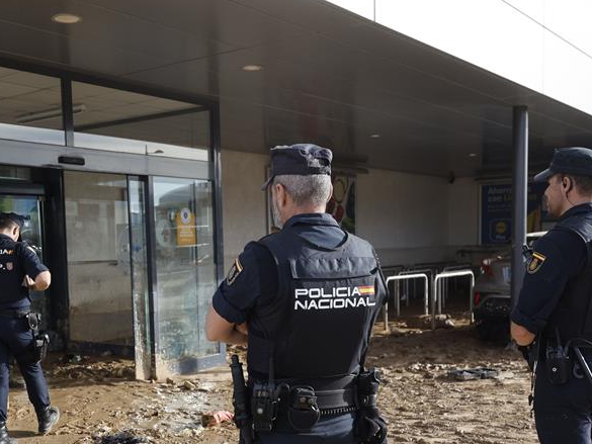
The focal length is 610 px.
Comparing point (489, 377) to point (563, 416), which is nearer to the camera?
point (563, 416)

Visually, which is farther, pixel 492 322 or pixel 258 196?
pixel 258 196

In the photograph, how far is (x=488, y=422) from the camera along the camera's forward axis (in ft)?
17.0

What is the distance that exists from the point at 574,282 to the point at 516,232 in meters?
5.36

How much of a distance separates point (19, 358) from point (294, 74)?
155 inches

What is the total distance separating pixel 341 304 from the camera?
7.17ft

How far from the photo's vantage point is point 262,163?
12550 mm

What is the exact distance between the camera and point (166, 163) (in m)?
6.94

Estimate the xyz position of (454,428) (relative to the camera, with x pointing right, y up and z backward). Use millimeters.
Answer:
(1307, -1701, -5038)

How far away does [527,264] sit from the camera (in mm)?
2967

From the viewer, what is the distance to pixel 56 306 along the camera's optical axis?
8027 mm

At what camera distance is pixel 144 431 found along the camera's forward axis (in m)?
4.93

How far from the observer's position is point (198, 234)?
740 centimetres

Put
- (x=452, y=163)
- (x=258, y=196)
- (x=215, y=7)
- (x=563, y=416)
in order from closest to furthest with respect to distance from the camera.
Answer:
(x=563, y=416)
(x=215, y=7)
(x=258, y=196)
(x=452, y=163)

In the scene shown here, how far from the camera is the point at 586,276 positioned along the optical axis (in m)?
2.83

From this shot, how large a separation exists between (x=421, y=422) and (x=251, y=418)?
11.4ft

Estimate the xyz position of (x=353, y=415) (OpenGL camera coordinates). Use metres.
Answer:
(0.22, -0.73, -2.29)

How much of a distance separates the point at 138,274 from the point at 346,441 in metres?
5.13

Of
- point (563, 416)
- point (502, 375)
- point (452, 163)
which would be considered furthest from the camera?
point (452, 163)

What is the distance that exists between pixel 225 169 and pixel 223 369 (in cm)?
521

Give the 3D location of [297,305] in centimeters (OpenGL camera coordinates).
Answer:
(0, -29, -211)

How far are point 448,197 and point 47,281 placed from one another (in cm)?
1634

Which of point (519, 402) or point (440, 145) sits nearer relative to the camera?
point (519, 402)
